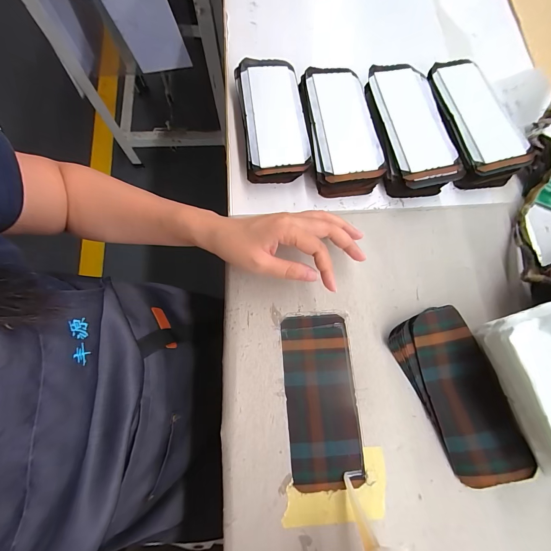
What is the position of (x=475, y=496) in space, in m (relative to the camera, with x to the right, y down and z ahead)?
(0.193, 0.213, 0.269)

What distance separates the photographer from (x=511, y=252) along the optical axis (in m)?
0.34

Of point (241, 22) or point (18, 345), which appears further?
point (241, 22)

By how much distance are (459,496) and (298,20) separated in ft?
2.29

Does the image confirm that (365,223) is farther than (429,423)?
Yes

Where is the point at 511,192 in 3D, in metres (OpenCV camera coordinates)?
(0.302, -0.105, 0.365)

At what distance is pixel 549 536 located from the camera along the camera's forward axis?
0.851 ft

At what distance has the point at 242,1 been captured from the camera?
1.460ft

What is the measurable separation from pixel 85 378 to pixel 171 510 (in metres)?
0.26

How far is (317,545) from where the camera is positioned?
25.3 centimetres

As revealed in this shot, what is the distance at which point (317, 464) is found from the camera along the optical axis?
10.71 inches

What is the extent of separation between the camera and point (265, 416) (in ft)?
0.93

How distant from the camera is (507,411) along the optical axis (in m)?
0.28

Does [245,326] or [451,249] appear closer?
[245,326]

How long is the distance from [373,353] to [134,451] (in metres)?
0.28

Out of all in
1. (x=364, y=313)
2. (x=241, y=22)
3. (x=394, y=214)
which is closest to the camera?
(x=364, y=313)

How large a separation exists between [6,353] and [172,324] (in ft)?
0.75

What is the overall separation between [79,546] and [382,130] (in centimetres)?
52.1

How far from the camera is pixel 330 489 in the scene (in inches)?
10.52

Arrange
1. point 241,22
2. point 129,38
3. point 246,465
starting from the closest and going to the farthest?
point 246,465, point 241,22, point 129,38

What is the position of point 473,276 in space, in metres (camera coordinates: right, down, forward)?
(0.232, 0.002, 0.332)

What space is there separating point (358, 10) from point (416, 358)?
60.1cm

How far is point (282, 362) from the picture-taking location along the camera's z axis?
0.986ft
